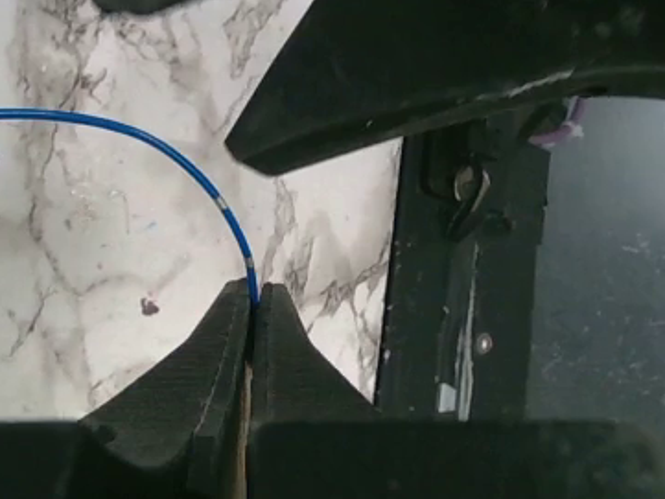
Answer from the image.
Compared with point (522, 350), is point (115, 306) farther from the camera?
No
In this picture, how far from the camera is point (325, 135)? Write numbers in words.
Sixteen centimetres
What depth would a depth sensor at the camera report for point (113, 83)? Write numbers in words.
Thirty-two centimetres
What is the true 3D distance from point (478, 321) to point (113, 83)? Write numbers in words.
Twenty-six centimetres
What depth does the camera see point (303, 188) at? Write numbers in words.
Thirty-eight centimetres
Where along the depth axis is point (240, 328), counting from the camera? Write numbers in words.
Eleven centimetres
So how far is point (115, 306) from point (240, 328)? Write numbers in words.
Twenty-two centimetres
Between point (303, 188) and point (325, 135), what's the distance? Write numbers in words.
Twenty-two centimetres
